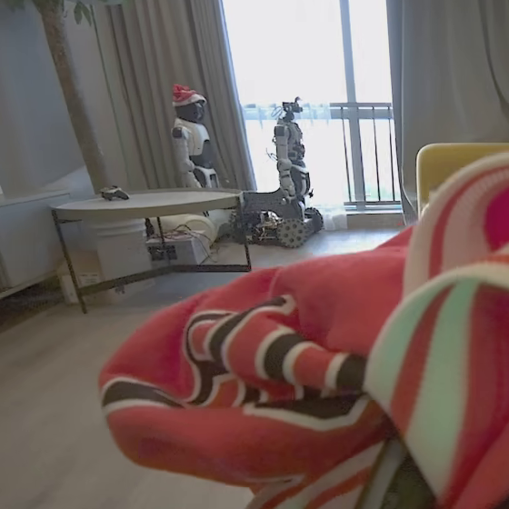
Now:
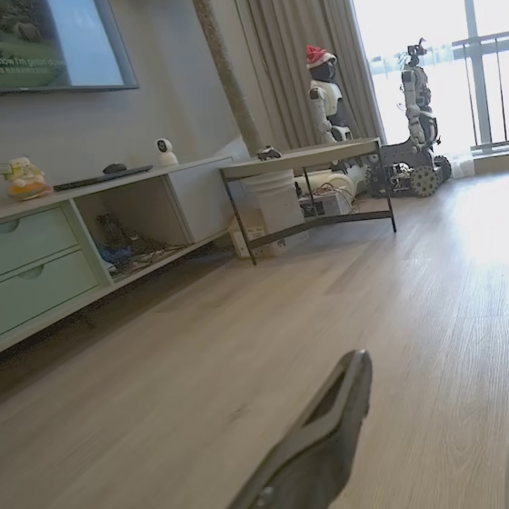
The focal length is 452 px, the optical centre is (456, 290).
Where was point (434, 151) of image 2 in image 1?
[306, 203]
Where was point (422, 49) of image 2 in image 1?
[297, 107]
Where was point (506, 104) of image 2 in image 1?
[381, 167]
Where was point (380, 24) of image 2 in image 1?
[259, 74]
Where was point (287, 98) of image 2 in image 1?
[148, 131]
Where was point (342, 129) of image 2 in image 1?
[206, 170]
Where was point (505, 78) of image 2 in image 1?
[380, 144]
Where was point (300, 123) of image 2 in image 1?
[160, 158]
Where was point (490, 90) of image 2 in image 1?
[365, 152]
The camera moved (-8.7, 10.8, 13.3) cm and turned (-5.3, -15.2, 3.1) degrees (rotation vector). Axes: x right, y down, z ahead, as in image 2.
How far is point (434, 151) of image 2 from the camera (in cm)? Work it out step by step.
In image 1: (306, 203)
Lens distortion: small
With the camera's turn undone = (306, 203) rotated by (5.3, 15.2, -3.1) degrees = (424, 169)
Parallax in y = 169 - 151 = 18 px
Pixels from centre = 169 - 290 = -121 px
Depth = (focal length * move down - pixels from centre * move ahead) / parallax = (452 * 10.8 - (-121) * 13.3) / 18 = (4881.6 - (-1609.3)) / 18 = 6490.9 / 18 = 360.6 cm
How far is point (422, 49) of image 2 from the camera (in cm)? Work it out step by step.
In image 1: (297, 107)
Lens distortion: small
With the camera's turn undone = (297, 107) rotated by (5.3, 15.2, -3.1) degrees = (409, 74)
Parallax in y = 74 - 49 = 25 px
Pixels from centre = 74 - 290 = -216 px
Depth = (focal length * move down - pixels from centre * move ahead) / parallax = (452 * 10.8 - (-216) * 13.3) / 25 = (4881.6 - (-2872.8)) / 25 = 7754.4 / 25 = 310.2 cm
